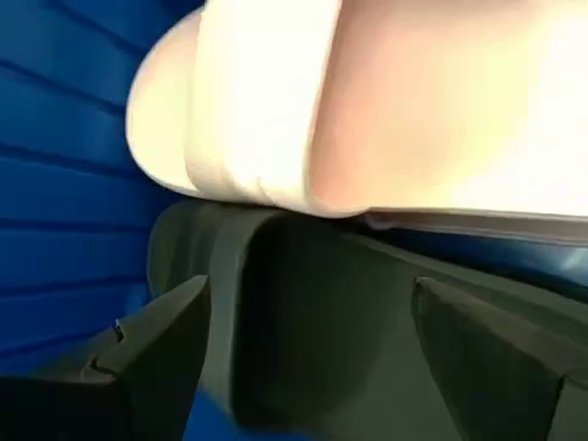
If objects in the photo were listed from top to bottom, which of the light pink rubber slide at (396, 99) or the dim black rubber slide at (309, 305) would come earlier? The light pink rubber slide.
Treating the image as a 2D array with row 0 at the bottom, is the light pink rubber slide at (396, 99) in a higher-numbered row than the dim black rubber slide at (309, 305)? Yes.
